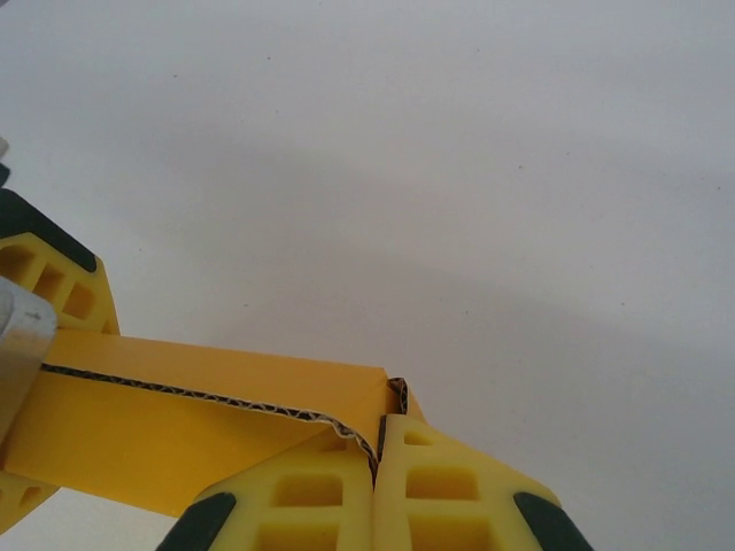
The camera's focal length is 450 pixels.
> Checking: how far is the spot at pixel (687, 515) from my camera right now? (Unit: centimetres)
around 16.7 cm
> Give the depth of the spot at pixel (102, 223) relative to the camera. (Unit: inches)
around 12.2 in
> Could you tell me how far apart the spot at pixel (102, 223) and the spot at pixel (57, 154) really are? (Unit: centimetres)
around 10.6 cm
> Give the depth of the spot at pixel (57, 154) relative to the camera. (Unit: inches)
around 14.2 in
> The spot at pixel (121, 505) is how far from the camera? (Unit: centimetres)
around 21.0 cm
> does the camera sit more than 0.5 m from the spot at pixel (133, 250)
no
